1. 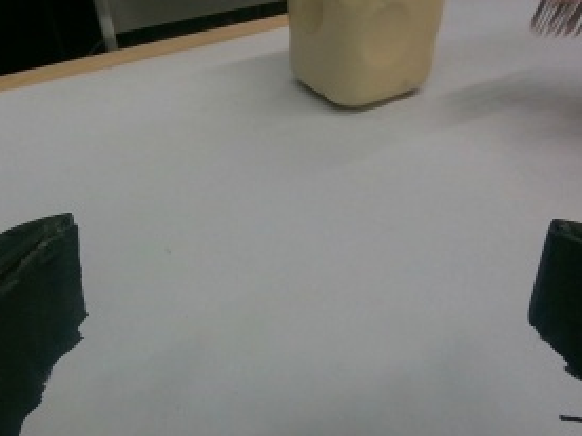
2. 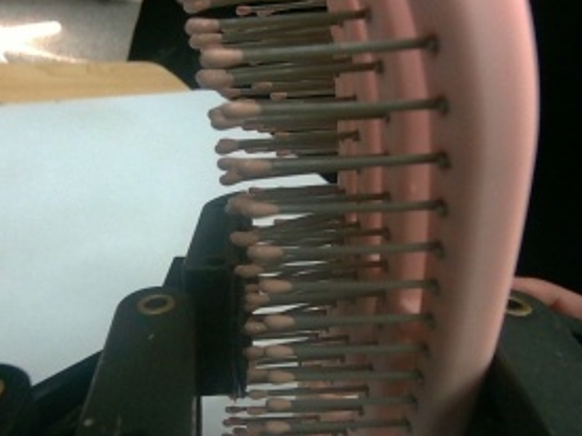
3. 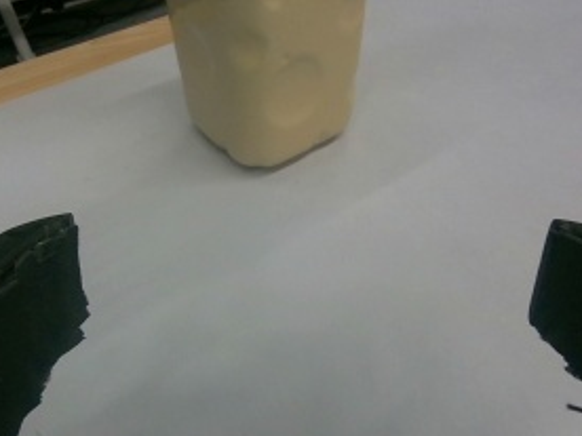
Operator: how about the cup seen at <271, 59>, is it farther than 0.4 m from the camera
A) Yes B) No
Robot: B
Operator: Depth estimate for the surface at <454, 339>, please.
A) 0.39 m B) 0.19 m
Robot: B
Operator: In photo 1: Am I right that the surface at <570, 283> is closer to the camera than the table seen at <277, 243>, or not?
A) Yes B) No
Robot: A
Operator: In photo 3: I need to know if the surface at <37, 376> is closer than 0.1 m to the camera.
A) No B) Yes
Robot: B
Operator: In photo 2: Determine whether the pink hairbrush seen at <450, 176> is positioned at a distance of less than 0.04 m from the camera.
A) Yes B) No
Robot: B
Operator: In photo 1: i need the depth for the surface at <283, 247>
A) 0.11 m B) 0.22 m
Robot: B
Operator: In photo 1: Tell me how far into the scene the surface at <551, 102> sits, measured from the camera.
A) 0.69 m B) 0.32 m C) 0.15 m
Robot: B
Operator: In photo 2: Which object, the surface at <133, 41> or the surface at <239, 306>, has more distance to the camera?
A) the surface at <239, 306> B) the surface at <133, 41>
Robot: B
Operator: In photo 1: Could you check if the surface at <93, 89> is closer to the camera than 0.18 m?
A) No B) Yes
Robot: A
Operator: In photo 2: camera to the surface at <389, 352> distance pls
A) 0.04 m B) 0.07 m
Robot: B
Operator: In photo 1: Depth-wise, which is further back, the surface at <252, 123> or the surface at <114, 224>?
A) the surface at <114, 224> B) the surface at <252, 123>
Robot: B
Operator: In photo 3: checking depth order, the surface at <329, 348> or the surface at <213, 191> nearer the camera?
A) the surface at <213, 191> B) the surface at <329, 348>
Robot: B
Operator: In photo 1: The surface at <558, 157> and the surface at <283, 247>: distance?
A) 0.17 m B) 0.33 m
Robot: A
